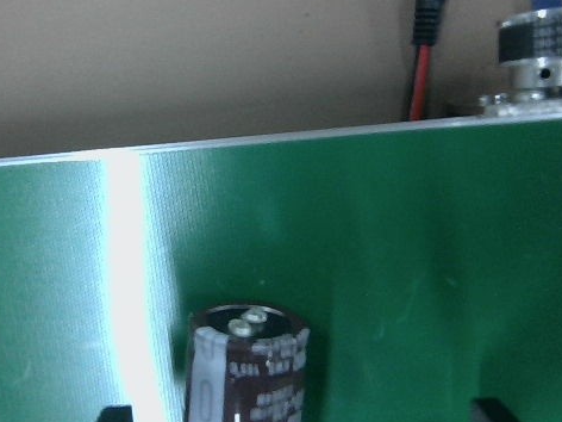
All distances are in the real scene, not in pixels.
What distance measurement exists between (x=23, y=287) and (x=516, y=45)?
161 millimetres

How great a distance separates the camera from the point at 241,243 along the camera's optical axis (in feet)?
0.506

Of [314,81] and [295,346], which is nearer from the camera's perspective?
[295,346]

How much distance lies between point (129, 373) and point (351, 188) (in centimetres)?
8.7

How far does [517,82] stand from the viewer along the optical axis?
164 millimetres

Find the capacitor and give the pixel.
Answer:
[248, 401]

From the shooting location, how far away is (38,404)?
0.559ft

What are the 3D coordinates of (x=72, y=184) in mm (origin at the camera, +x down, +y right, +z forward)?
(-8, -60, 155)

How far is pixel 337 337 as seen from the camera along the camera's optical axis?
0.514 feet

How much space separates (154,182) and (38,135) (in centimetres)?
9.5

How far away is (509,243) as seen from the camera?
147 millimetres

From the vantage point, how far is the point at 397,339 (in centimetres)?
15.5

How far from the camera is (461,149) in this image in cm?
14.3

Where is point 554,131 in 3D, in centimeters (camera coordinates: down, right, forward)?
(-2.0, 6.8, 14.0)

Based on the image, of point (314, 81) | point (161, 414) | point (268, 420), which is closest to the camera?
point (268, 420)

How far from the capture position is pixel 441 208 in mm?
147

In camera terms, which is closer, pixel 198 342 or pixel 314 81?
pixel 198 342

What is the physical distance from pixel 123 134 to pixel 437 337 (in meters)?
0.140
